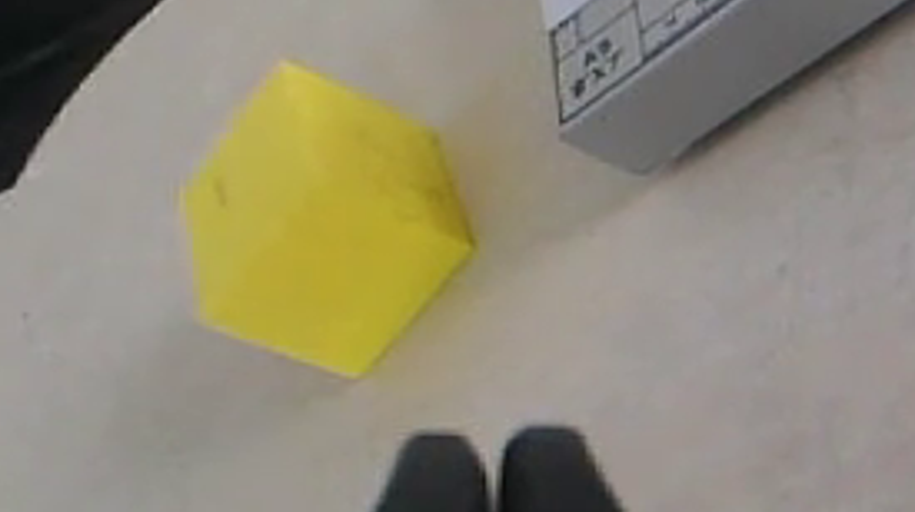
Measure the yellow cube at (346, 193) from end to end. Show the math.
True span ≈ 8.5 cm
Opposite edges: (247, 339), (402, 114)
Apparent span = √((402 - 247)² + (339 - 114)²) = 273 px
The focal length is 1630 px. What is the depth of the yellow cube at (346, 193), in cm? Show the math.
Depth = focal length · true span / apparent span = 1630 · 8.5 / 273 = 50.8 cm
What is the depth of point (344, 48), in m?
0.61
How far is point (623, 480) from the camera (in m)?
0.41
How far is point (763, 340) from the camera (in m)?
0.39
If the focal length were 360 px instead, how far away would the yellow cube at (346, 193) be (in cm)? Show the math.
Depth = focal length · true span / apparent span = 360 · 8.5 / 273 = 11.2 cm
